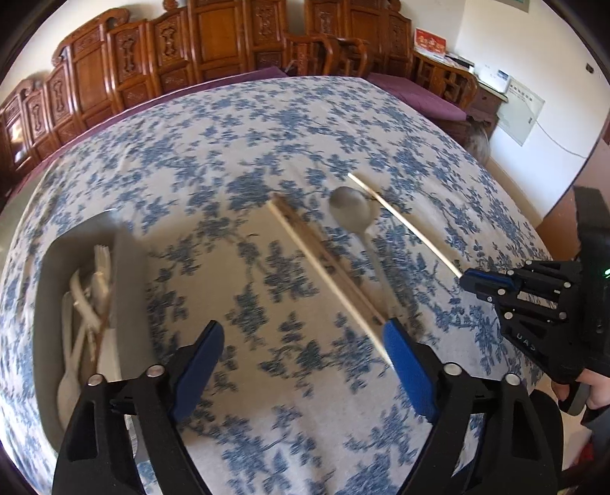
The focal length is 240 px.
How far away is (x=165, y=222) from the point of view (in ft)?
0.724

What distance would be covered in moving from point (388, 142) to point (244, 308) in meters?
0.322

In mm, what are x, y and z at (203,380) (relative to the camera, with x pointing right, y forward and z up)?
(-42, 79, -54)

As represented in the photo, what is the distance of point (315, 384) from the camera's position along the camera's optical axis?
0.477 ft

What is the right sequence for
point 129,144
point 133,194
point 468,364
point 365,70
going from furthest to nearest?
1. point 365,70
2. point 129,144
3. point 133,194
4. point 468,364

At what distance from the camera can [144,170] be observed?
271 mm

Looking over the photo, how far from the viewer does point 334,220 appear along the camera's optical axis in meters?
0.231

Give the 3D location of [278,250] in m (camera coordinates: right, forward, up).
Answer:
(-0.024, 0.208, -0.002)

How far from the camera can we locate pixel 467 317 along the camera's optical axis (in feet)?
0.579

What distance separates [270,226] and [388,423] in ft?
0.649

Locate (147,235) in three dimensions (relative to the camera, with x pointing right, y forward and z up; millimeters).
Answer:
(-167, 210, 15)

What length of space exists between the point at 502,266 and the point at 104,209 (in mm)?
520

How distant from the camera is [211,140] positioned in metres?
0.315

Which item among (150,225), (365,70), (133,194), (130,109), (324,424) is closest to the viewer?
(324,424)

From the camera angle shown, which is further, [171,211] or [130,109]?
[130,109]

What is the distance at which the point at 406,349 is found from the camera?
0.270 ft

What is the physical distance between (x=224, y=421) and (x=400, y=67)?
1.719 metres

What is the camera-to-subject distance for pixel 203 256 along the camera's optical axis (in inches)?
7.88

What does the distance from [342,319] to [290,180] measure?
166 mm

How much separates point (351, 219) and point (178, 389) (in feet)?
0.655

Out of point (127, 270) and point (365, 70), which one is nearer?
point (127, 270)

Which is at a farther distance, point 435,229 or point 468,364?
point 435,229

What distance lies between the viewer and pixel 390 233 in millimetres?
226
